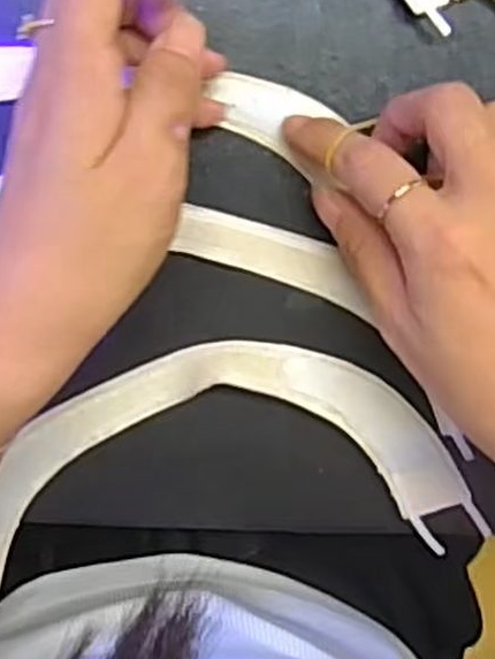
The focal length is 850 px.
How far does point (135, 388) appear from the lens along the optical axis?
0.34 m

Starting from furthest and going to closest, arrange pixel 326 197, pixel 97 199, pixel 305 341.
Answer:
pixel 305 341 → pixel 326 197 → pixel 97 199

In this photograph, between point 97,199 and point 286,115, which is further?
point 286,115

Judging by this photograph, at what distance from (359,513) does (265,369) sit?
0.08m

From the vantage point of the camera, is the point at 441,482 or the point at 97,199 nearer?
the point at 97,199

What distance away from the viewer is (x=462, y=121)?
274mm

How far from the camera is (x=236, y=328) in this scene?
0.34m

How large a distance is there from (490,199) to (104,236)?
0.12m

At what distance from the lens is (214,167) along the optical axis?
0.32 metres

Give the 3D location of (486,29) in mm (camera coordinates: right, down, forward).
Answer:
(90, -113, 319)

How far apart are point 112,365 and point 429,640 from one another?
25.2cm

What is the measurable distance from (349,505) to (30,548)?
0.14 metres

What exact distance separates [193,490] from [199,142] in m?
0.14

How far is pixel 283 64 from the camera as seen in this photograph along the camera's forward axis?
31.6 centimetres

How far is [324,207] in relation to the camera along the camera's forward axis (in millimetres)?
311

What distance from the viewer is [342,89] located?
12.61 inches

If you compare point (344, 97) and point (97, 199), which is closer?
point (97, 199)

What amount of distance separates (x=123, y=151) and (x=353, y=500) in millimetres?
187

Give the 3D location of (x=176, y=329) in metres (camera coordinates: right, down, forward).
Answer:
(-0.028, 0.000, 0.335)

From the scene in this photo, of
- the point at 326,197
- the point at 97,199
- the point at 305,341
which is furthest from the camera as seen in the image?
the point at 305,341

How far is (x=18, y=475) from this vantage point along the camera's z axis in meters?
0.34

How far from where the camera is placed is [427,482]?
0.35 meters

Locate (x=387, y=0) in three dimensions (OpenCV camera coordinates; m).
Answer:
(0.052, -0.124, 0.314)
